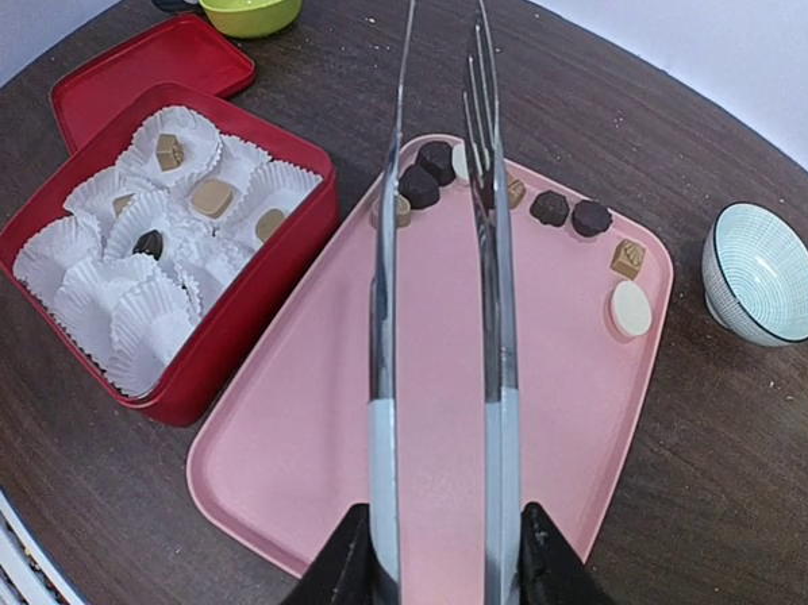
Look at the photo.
In the photo, the patterned bowl seen at (761, 277) appears, relative to the pink tray seen at (277, 455), more to the right.
Along the image's vertical axis, the patterned bowl seen at (761, 277) is displaced from the pink tray seen at (277, 455) in this direction: up.
